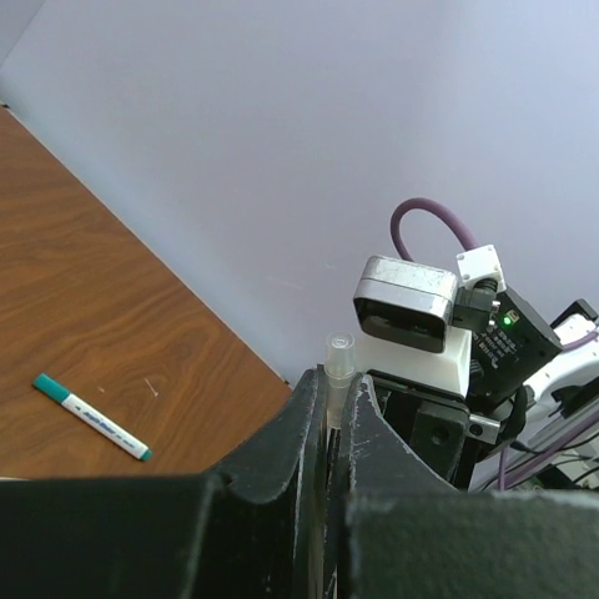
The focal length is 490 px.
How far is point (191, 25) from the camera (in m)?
0.709
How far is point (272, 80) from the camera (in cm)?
71.7
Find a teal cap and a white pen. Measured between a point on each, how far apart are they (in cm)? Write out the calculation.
Teal cap: at (53, 389), depth: about 43.2 cm
White pen: at (91, 417), depth: about 44.4 cm
Gap in the image plane: about 4.0 cm
Depth gap = 44.4 - 43.2 = 1.2 cm
Total distance = sqrt(gap in the image plane^2 + depth gap^2) = sqrt(4.0^2 + 1.2^2) = 4.2 cm
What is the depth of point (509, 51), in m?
0.668
